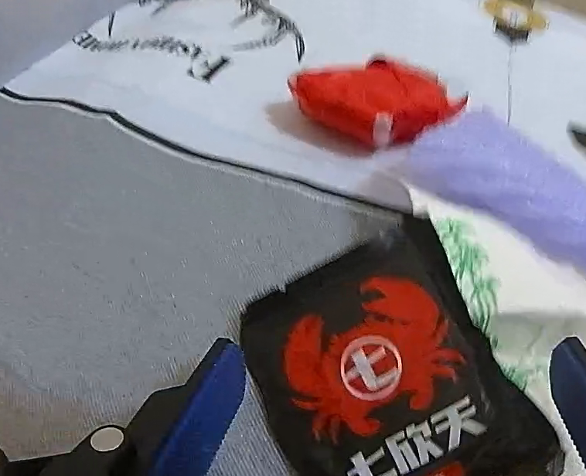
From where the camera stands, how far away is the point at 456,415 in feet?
0.35

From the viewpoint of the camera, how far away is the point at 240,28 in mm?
292

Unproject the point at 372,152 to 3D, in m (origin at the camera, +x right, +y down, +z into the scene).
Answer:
(0.036, -0.040, 0.216)

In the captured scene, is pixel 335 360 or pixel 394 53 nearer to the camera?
pixel 335 360

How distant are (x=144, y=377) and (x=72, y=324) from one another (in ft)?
0.11

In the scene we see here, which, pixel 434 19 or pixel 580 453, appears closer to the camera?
pixel 580 453

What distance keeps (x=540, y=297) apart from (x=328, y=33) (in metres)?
0.23

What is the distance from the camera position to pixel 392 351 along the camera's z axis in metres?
0.12

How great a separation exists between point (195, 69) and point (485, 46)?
0.21 meters

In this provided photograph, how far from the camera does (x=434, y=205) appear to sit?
14.9cm

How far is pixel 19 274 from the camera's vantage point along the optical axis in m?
0.16

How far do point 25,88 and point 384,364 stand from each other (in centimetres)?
24.7

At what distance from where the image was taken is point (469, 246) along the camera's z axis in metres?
0.14

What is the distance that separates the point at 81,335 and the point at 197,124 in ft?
0.38

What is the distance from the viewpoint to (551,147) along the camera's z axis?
0.23 metres

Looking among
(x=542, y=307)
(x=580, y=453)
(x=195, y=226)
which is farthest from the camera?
(x=195, y=226)

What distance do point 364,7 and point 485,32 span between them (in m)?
0.10

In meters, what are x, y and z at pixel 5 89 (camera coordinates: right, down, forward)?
(-0.177, -0.083, 0.237)

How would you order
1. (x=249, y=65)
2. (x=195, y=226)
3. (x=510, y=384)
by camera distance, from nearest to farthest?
(x=510, y=384)
(x=195, y=226)
(x=249, y=65)

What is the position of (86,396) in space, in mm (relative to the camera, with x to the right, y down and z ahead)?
(-66, 48, 133)

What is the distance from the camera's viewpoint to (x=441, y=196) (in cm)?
15.7

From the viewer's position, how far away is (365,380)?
12.1cm

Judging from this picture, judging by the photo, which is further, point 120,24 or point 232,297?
point 120,24
